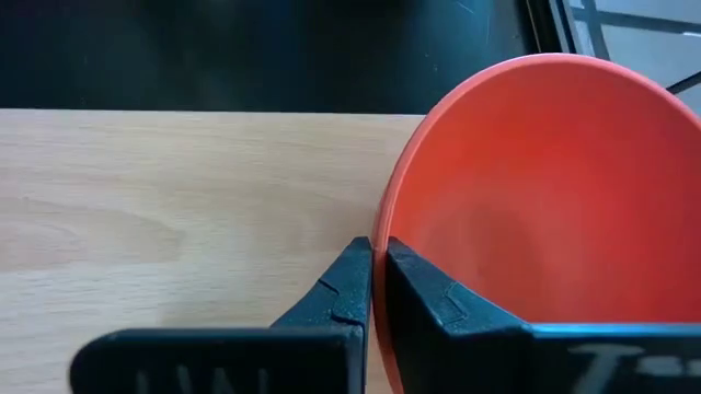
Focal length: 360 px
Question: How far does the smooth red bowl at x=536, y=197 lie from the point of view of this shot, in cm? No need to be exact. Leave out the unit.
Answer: 15

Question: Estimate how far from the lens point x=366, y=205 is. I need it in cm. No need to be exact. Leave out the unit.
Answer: 18

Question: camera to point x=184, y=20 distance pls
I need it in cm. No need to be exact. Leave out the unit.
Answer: 24

